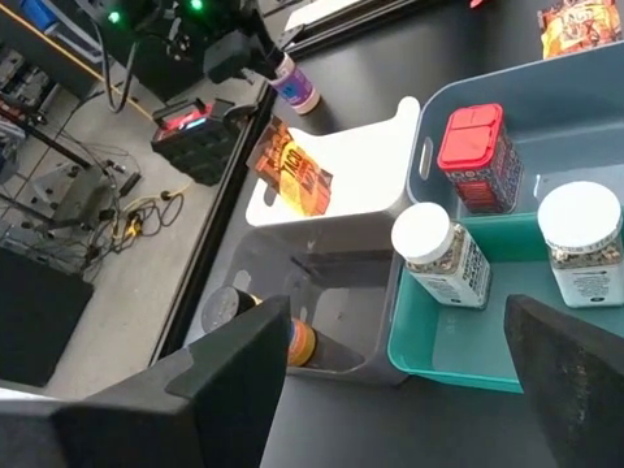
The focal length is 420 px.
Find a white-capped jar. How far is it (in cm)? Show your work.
Pixel: (581, 213)
Edges: (549, 247), (622, 242)
Size in pixels = √((622 − 549)² + (247 − 242)²) = 73 px
Physical size ≈ 4.2 cm
Depth = focal length × physical size ÷ size in pixels = 420 × 4.2 ÷ 73 = 24.2 cm
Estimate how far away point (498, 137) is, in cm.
35.5
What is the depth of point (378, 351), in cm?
31.2
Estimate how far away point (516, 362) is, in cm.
9.9
